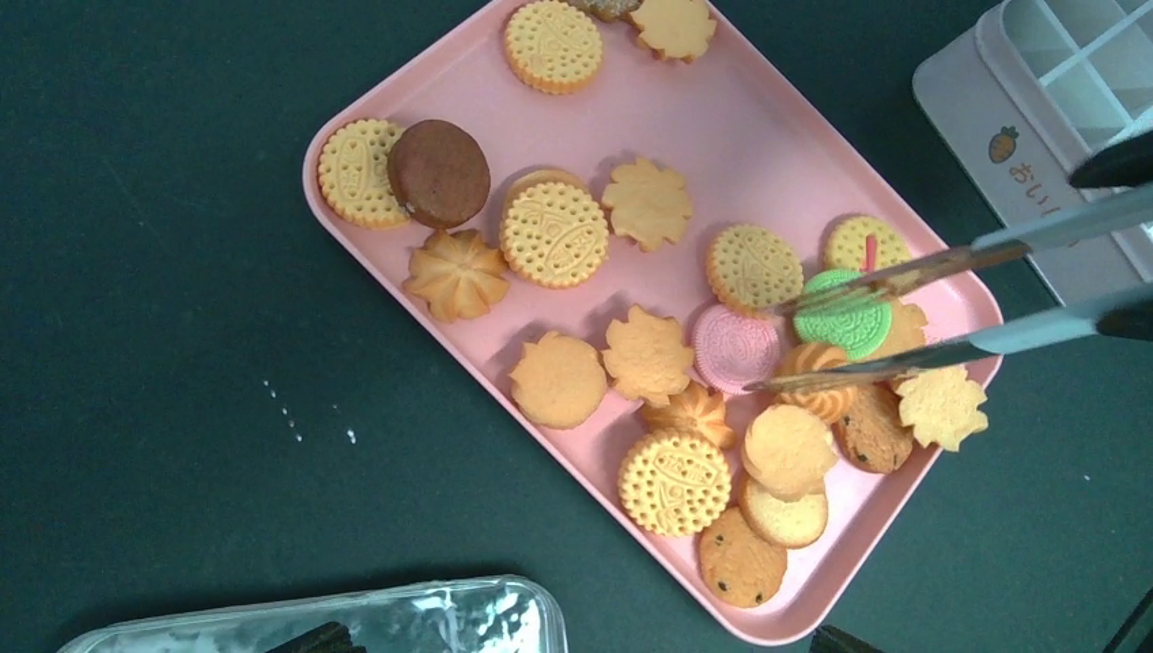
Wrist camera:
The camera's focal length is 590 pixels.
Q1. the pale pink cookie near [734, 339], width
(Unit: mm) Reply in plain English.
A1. Just about 42 mm.

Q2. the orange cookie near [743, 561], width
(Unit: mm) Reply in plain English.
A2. Just about 41 mm.

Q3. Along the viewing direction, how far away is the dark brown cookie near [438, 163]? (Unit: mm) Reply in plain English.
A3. Maybe 243 mm.

